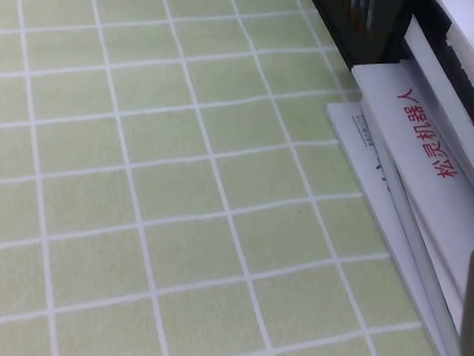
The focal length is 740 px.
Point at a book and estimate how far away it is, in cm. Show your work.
Pixel: (404, 242)
Edge pixels: (390, 251), (422, 237)
Apparent size = sqrt((422 - 390)^2 + (251 - 237)^2) = 35 px
True size: about 1.9 cm
Depth = focal length * true size / apparent size = 740 * 1.9 / 35 = 40.2 cm
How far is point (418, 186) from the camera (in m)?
0.404
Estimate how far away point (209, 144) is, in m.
0.440
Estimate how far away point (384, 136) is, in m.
0.428
